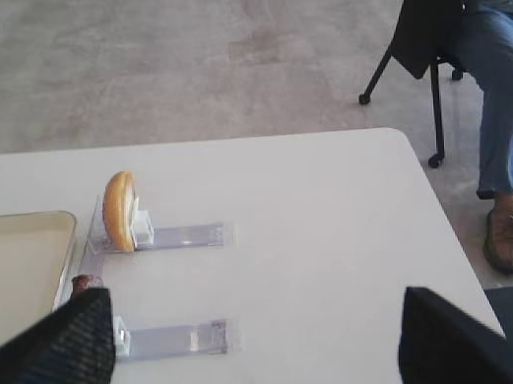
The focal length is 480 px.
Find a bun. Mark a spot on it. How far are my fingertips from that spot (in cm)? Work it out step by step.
Where the fingertips would meet: pixel (256, 317), depth: about 12.2 cm
Bun: pixel (120, 190), depth: about 53.9 cm
Forward = object depth - fingertip depth = 53.9 - 12.2 = 41.7 cm
Right of the fingertips: about -15.3 cm
Down from the fingertips: about -5.7 cm
Straight-line distance = sqrt(forward^2 + right^2 + down^2) = sqrt(41.7^2 + (-15.3)^2 + (-5.7)^2) = 44.8 cm
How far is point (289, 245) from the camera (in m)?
0.596
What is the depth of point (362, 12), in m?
2.715
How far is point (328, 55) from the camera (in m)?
2.362
